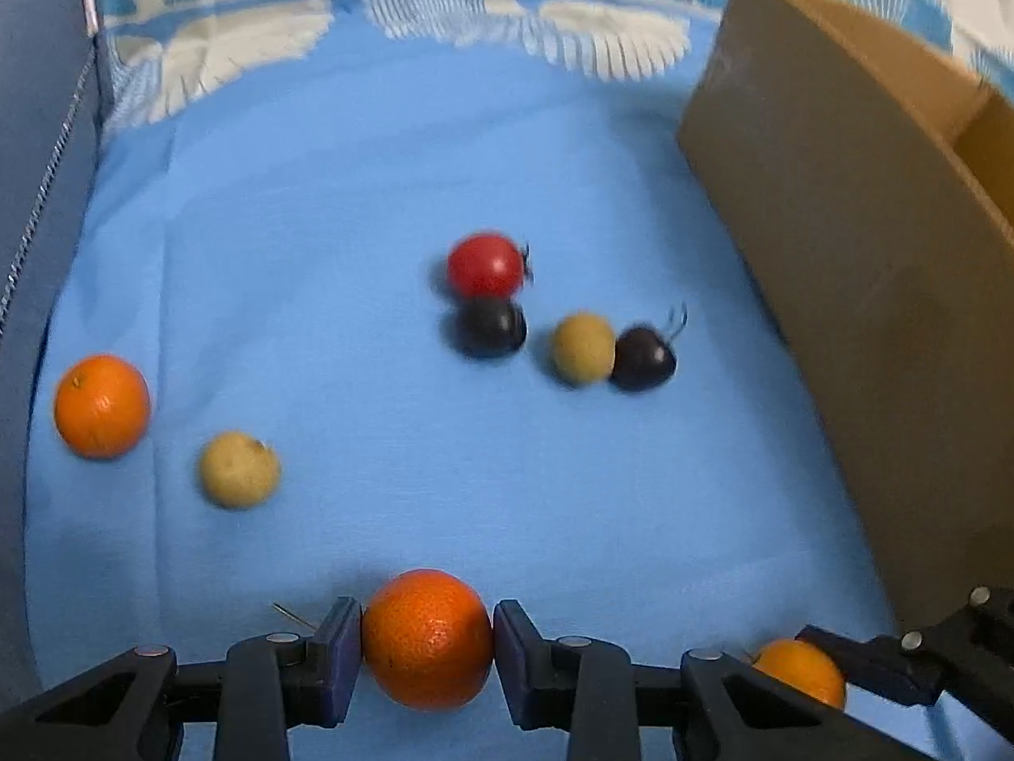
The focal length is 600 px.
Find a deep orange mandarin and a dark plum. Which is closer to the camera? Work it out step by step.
Deep orange mandarin: at (428, 640), depth ~ 13.7 cm
Dark plum: at (489, 327), depth ~ 22.8 cm
Comparison: 13.7 < 22.8
Closer to the camera: deep orange mandarin
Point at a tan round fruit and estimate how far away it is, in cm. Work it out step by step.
Location: (238, 469)
Edges: (239, 431), (239, 509)
Size in the image = 509 - 431 = 78 px
Actual size ~ 2.6 cm
Depth = focal length * actual size / size in the image = 600 * 2.6 / 78 = 20.0 cm
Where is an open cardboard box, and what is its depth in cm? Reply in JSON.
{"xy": [891, 292], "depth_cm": 18.3}
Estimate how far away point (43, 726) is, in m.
0.063
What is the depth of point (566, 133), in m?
0.308
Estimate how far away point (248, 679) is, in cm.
8.6
